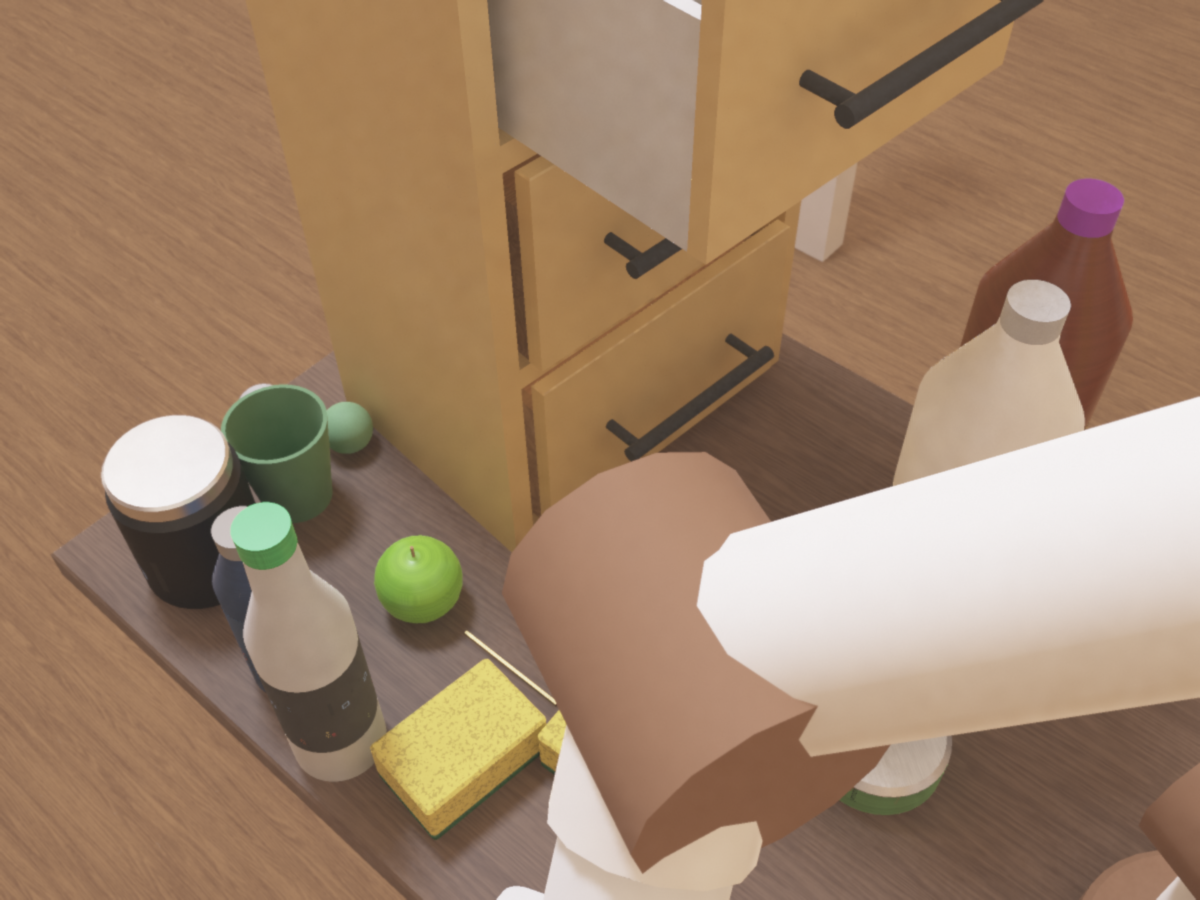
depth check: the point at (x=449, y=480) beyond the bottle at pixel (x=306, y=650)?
yes
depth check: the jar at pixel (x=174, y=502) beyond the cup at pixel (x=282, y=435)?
no
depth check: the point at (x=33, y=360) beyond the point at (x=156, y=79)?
no
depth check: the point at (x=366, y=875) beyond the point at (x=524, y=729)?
yes
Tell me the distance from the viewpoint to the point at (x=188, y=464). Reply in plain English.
79.1 centimetres from the camera.
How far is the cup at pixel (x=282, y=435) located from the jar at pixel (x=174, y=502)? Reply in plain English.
Approximately 14.7 centimetres.
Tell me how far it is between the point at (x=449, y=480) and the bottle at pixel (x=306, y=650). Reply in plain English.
Around 25.7 centimetres, point to point.
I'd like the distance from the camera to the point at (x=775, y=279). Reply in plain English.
Its depth is about 89.5 centimetres.
